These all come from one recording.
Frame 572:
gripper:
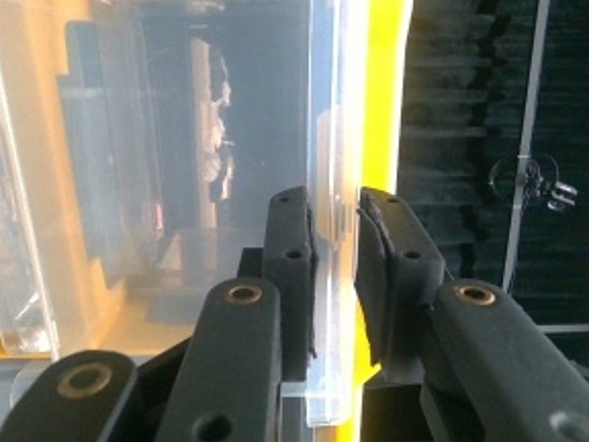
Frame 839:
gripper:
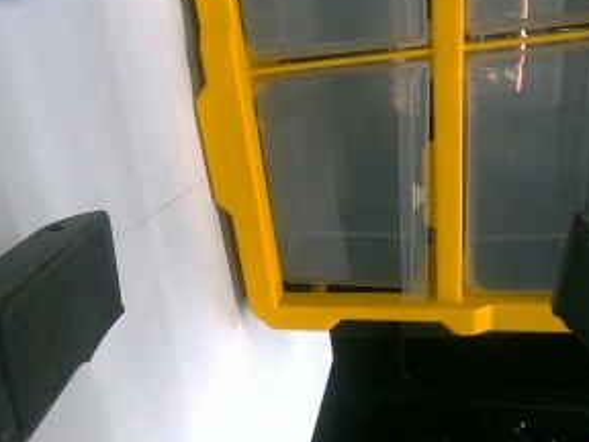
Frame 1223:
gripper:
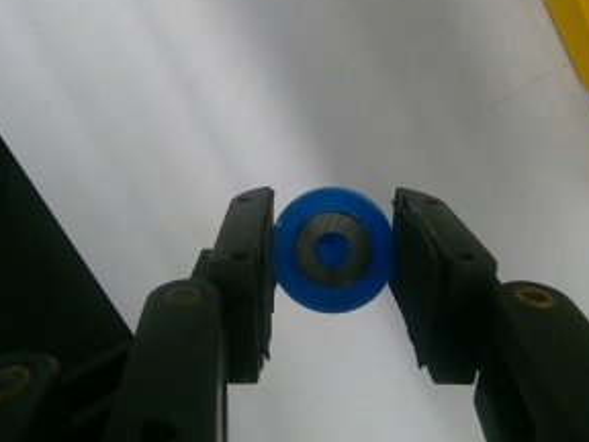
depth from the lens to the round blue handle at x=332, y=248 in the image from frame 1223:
0.3 feet
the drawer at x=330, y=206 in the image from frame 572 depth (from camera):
0.3 feet
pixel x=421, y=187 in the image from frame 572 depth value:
6.8 feet
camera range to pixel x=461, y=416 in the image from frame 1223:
0.9 feet
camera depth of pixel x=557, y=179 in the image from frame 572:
6.6 feet
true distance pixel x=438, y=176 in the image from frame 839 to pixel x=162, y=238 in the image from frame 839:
0.4 feet
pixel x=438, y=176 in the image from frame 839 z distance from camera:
0.7 feet
